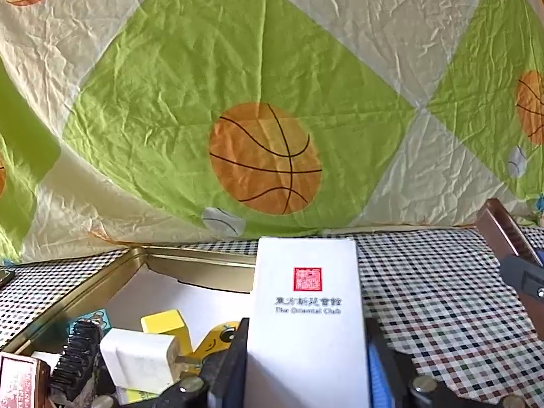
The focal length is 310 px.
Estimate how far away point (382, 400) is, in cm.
7.9
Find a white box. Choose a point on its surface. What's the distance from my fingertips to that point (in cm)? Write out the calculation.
Where the fingertips would meet: at (307, 328), depth ~ 13.1 cm
White box: at (307, 350), depth ~ 9.7 cm
Ahead = object depth - fingertip depth = 9.7 - 13.1 = -3.4 cm
Right of the fingertips ~ 0.0 cm
Down from the fingertips ~ -0.1 cm
Total distance = sqrt(ahead**2 + right**2 + down**2) = sqrt((-3.4)**2 + 0.0**2 + (-0.1)**2) = 3.4 cm
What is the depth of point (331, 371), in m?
0.09
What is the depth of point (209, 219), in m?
0.43
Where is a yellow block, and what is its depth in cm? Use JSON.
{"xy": [171, 323], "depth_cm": 18.4}
